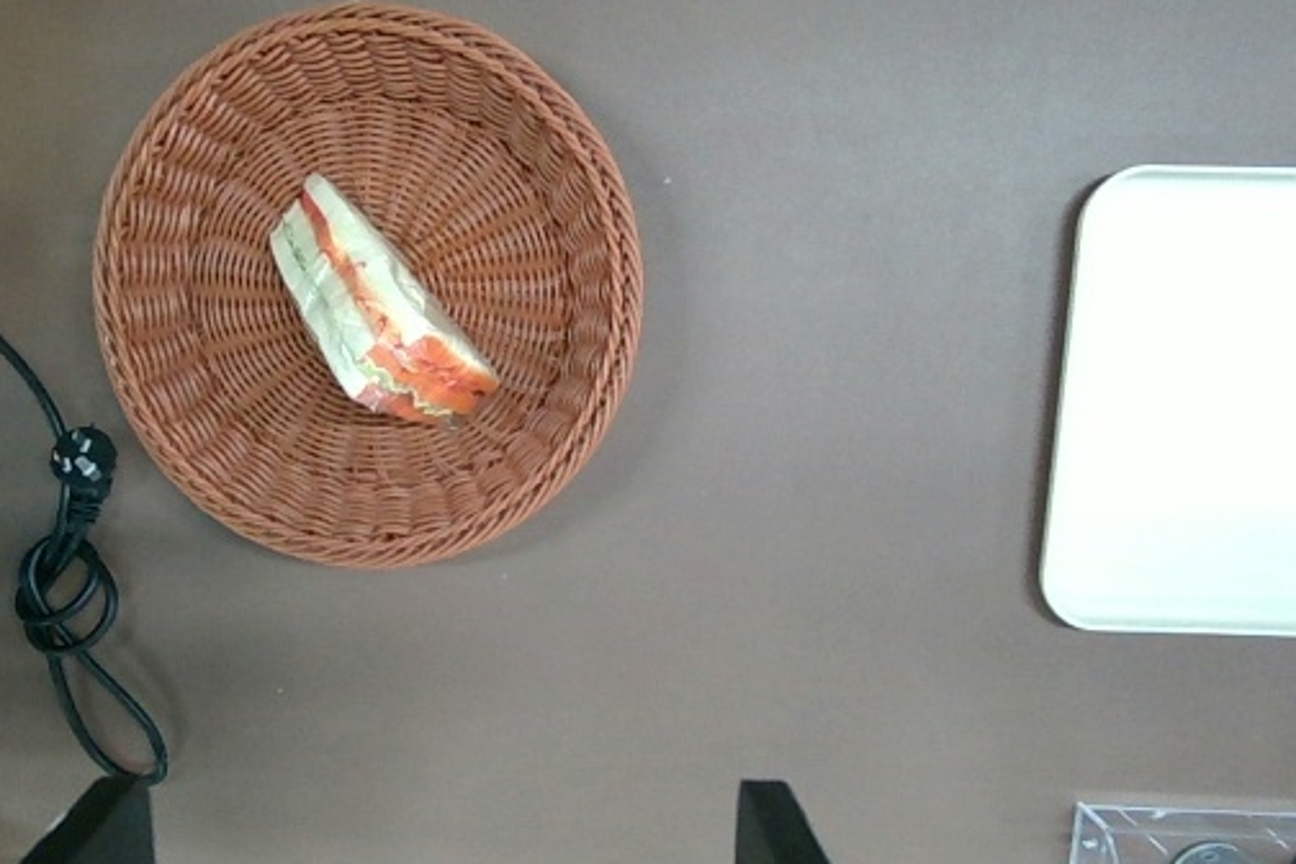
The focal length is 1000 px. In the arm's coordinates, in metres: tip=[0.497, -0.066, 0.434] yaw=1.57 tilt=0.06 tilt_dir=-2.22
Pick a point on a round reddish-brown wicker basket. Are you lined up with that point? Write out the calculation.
Round reddish-brown wicker basket: at (209, 438)
Spot straight below the gripper: (536, 483)
Gap right in the picture: about -0.186 m
Gap up in the picture: about 0.025 m
Picture right, in the arm's axes = (cos(yaw), sin(yaw)) = (cos(1.57), sin(1.57)) = (0.001, 1.000)
Picture up, in the arm's axes = (-sin(yaw), cos(yaw)) = (-1.000, 0.001)
Move = gap right * picture right + gap up * picture up = -0.186 * (0.001, 1.000) + 0.025 * (-1.000, 0.001) = (-0.025, -0.186) m
New position = tip + move = (0.497, -0.066) + (-0.025, -0.186) = (0.472, -0.252) m
Distance to move = sqrt((-0.025)^2 + (-0.186)^2) = 0.188 m
Lined up (within 0.02 m)? 0.188 >= 0.02, so no
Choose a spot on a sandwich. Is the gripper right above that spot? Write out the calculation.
Sandwich: at (381, 309)
Spot straight below the gripper: (536, 483)
Gap right in the picture: about -0.068 m
Gap up in the picture: about 0.091 m
Picture right, in the arm's axes = (cos(yaw), sin(yaw)) = (cos(1.57), sin(1.57)) = (0.001, 1.000)
Picture up, in the arm's axes = (-sin(yaw), cos(yaw)) = (-1.000, 0.001)
Move = gap right * picture right + gap up * picture up = -0.068 * (0.001, 1.000) + 0.091 * (-1.000, 0.001) = (-0.091, -0.068) m
New position = tip + move = (0.497, -0.066) + (-0.091, -0.068) = (0.406, -0.134) m
Distance to move = sqrt((-0.091)^2 + (-0.068)^2) = 0.114 m
Lined up (within 0.02 m)? 0.114 >= 0.02, so no
